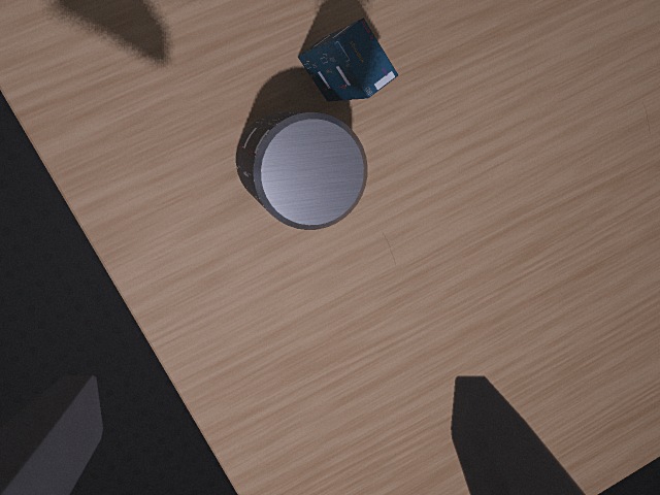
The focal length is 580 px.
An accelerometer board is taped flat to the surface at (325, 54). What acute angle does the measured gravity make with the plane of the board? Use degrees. 0°
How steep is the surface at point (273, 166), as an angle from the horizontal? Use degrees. 0°
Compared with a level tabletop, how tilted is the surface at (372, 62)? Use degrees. 0°
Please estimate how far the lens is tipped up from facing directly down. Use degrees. 20°
